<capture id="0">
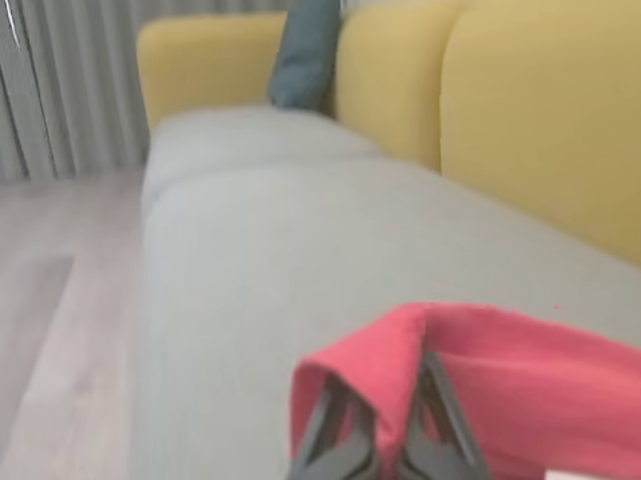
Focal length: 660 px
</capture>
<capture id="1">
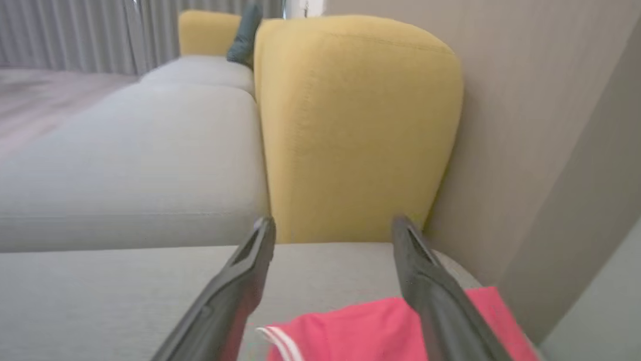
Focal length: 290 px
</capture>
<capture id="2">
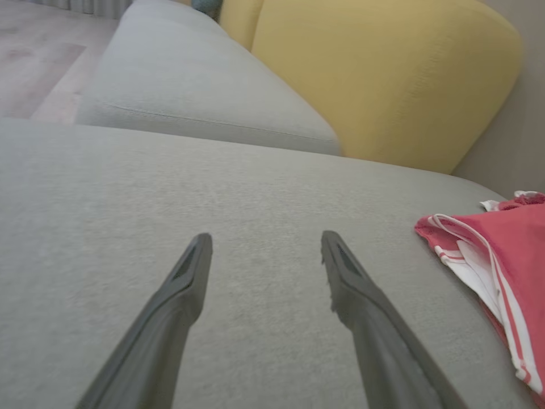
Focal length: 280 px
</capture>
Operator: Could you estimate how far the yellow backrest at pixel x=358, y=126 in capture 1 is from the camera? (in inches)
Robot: 17.7 inches
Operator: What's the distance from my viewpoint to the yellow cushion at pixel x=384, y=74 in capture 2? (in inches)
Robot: 25.2 inches
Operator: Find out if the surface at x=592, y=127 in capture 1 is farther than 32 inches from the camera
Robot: no
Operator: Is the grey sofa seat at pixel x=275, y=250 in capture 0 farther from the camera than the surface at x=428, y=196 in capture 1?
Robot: yes
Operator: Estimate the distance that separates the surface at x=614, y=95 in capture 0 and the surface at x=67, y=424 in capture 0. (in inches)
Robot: 39.7 inches
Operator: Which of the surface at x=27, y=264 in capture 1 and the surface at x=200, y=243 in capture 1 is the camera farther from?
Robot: the surface at x=200, y=243 in capture 1
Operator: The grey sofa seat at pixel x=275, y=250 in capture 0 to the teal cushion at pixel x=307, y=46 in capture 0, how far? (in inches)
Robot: 61.7 inches
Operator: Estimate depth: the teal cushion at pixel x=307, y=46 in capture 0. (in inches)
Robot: 87.2 inches
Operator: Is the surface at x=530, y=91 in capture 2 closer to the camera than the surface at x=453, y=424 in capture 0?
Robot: no
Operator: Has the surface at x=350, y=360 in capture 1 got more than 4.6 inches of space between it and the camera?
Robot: yes
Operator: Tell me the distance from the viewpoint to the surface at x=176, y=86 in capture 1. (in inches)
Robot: 51.1 inches
